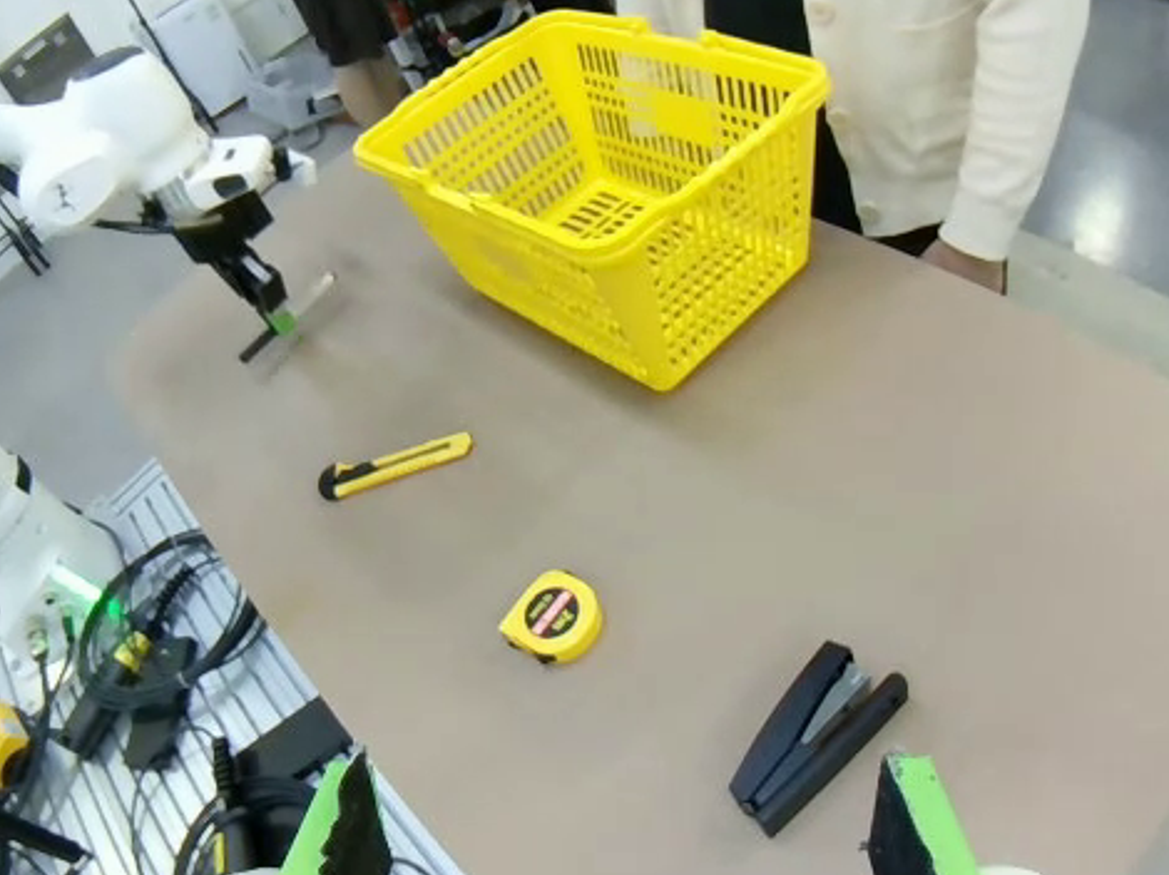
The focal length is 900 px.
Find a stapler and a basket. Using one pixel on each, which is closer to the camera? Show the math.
Stapler: at (834, 709), depth: about 51.1 cm
Basket: at (608, 175), depth: about 89.4 cm
Depths: 51.1 < 89.4
Answer: stapler
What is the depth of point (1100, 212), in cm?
194.7
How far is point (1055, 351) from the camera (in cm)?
63.4
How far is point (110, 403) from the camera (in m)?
2.68
